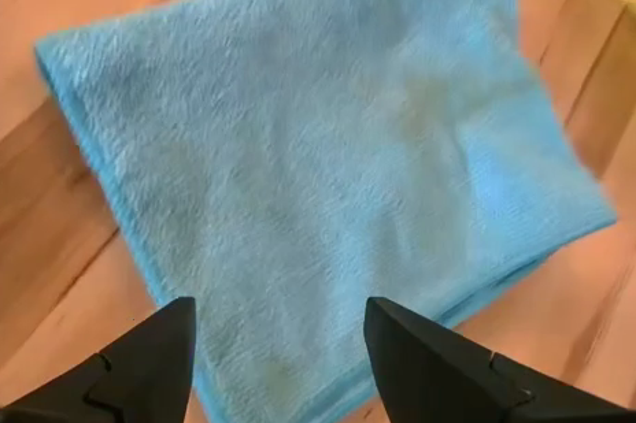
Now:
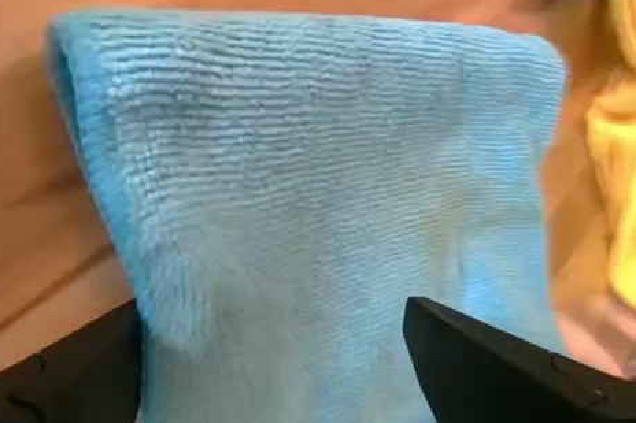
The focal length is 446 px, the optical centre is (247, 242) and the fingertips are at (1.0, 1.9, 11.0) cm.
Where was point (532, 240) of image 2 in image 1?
[534, 106]
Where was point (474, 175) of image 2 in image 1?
[444, 65]
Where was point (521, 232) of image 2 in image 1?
[519, 101]
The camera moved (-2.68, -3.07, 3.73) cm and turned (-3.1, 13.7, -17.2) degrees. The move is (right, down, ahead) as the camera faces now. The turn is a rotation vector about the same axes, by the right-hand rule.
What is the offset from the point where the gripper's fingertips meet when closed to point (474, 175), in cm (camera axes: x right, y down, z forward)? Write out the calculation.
Same point in image 1: (444, 65)
Lens distortion: small
Without the rotation = (444, 65) rotated by (3.1, -13.7, 17.2) degrees = (373, 100)
Disparity in x = 373 - 474 = -101 px
Pixels from centre = 373 - 247 = 126 px
Depth = (focal length × move right - pixels from centre × move ahead) / disparity = (446 × (-2.68) - 126 × 3.73) / (-101) = (-1195.28 - 469.98) / (-101) = -1665.26 / (-101) = 16.5 cm
Right of the camera = (x - centre x) × depth / focal length = (474 - 247) × 16.5 / 446 = 8.4 cm
Down from the camera = (y - centre y) × depth / focal length = (175 - 242) × 16.5 / 446 = -2.5 cm
Offset = (right, down, depth) - fingertips = (8.4, -2.5, 16.5) - (1.0, 1.9, 11.0) = (7.4, -4.4, 5.5) cm
Between the fingers? no
